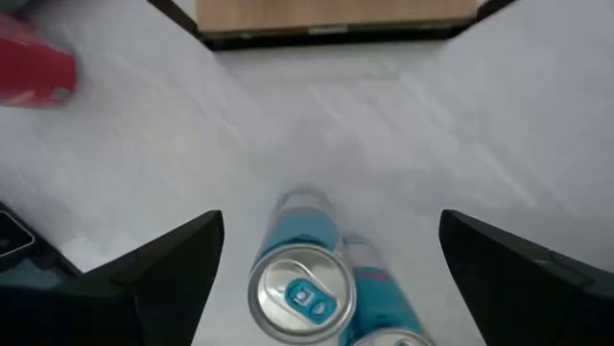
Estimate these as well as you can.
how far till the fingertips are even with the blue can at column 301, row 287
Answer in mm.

23

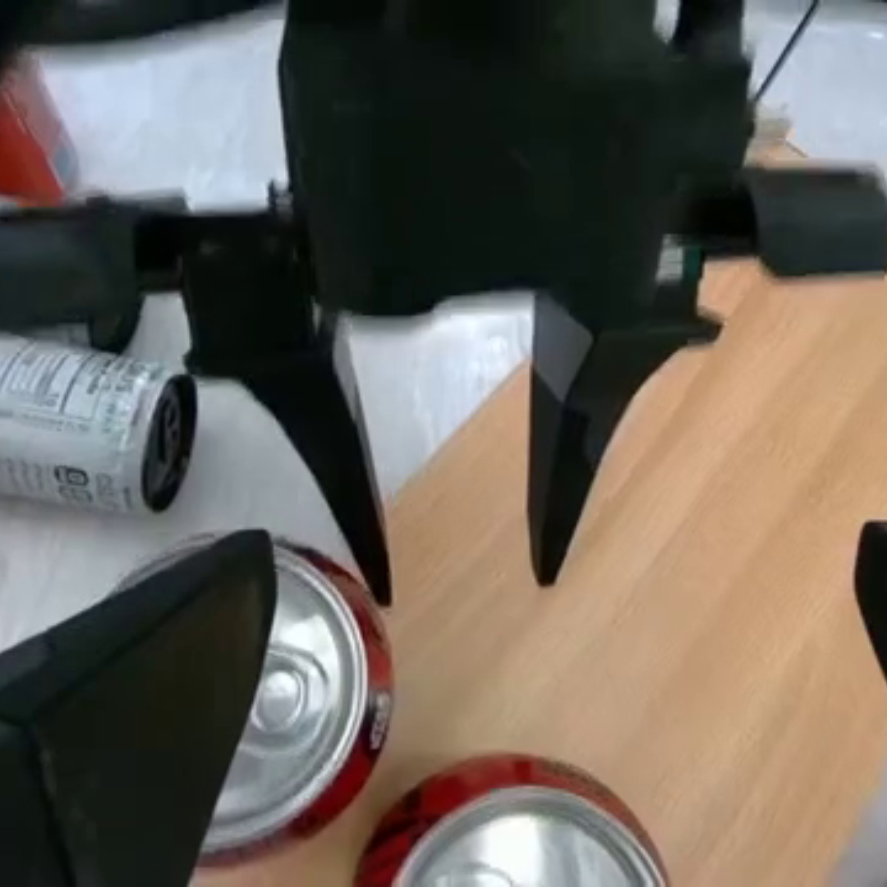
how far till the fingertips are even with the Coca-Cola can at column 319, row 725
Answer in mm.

22

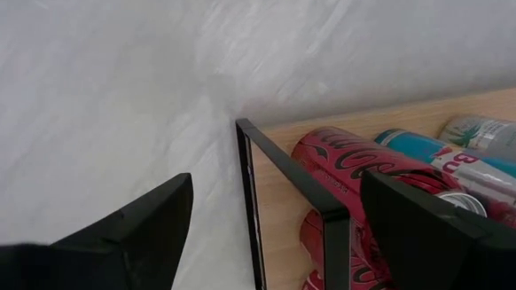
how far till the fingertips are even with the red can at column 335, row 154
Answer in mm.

76

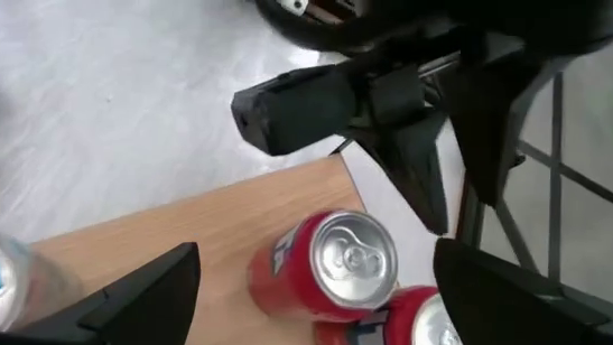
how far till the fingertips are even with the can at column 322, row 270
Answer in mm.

74

